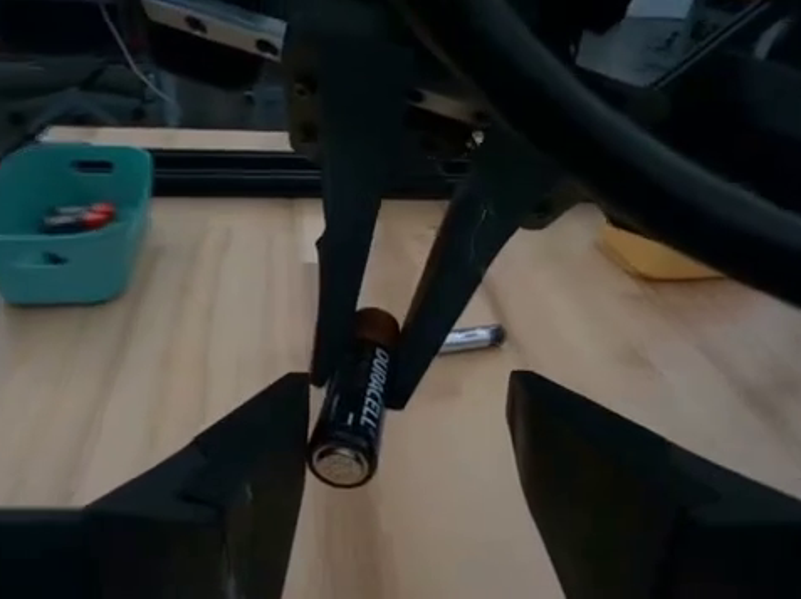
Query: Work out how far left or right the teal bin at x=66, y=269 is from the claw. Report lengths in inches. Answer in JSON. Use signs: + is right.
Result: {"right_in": -7.8}
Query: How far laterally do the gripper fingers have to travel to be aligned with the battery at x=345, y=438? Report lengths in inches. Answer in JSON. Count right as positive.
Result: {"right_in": -0.5}
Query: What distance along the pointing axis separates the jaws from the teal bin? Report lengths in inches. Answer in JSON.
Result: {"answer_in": 9.5}
